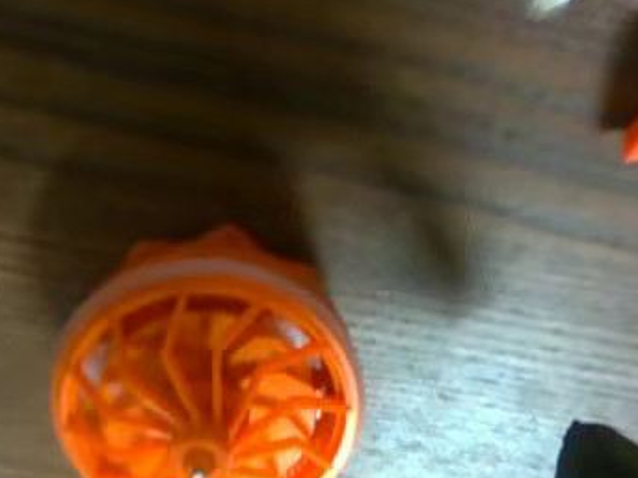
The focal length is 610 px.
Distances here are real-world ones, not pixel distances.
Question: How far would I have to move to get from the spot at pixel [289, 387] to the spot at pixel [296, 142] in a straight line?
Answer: The estimated distance from the spot at pixel [296, 142] to the spot at pixel [289, 387] is 4 cm.

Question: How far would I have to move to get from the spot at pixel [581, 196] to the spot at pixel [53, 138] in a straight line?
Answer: Between the spot at pixel [581, 196] and the spot at pixel [53, 138], the distance is 9 cm.

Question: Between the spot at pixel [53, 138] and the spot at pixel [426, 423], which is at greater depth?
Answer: Of the spot at pixel [53, 138] and the spot at pixel [426, 423], the one farther from the camera is the spot at pixel [426, 423].

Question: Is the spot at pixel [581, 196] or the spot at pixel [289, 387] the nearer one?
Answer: Comparing the spot at pixel [581, 196] with the spot at pixel [289, 387], the nearer to the camera is the spot at pixel [289, 387].

